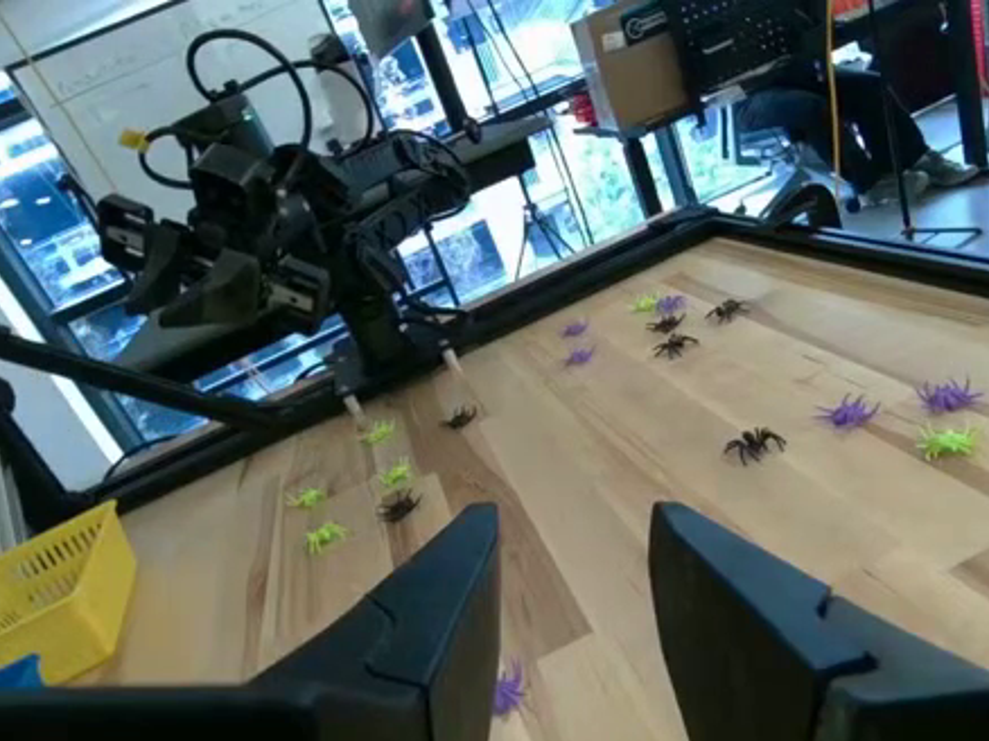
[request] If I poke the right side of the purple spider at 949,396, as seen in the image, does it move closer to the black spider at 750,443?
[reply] Yes.
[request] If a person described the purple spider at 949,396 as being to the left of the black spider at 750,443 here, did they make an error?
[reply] Yes.
